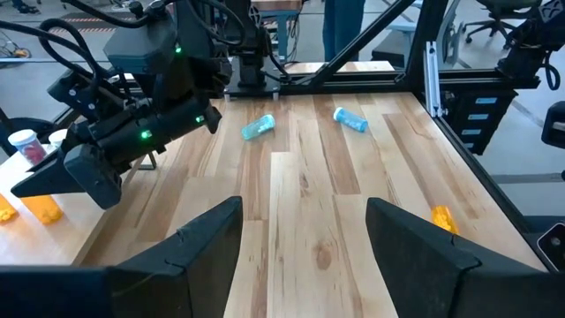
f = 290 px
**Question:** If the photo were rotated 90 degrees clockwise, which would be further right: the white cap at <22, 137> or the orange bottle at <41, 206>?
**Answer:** The white cap

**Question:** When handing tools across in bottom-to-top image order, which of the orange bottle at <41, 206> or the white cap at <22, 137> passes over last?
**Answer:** The white cap

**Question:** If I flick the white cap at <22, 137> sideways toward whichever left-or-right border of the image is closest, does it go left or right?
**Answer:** Left

